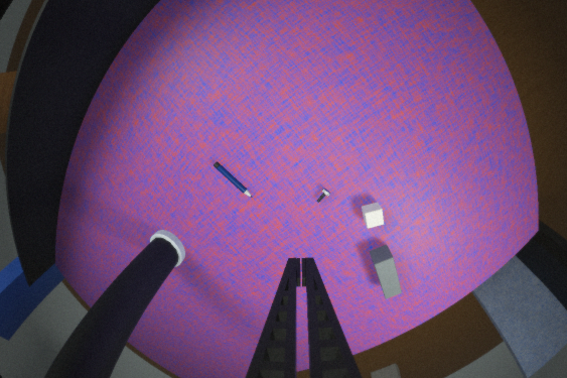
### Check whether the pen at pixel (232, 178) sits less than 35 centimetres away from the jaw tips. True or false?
true

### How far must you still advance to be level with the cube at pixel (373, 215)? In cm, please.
21.1 centimetres along the approach axis.

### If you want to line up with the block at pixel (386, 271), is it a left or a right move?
Confirmed: right.

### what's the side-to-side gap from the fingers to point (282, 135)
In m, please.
It's 0.026 metres left.

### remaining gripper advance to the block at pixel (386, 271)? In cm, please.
19.5 centimetres from the fingertips.

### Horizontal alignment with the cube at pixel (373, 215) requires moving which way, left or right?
For the cube at pixel (373, 215), it's right.

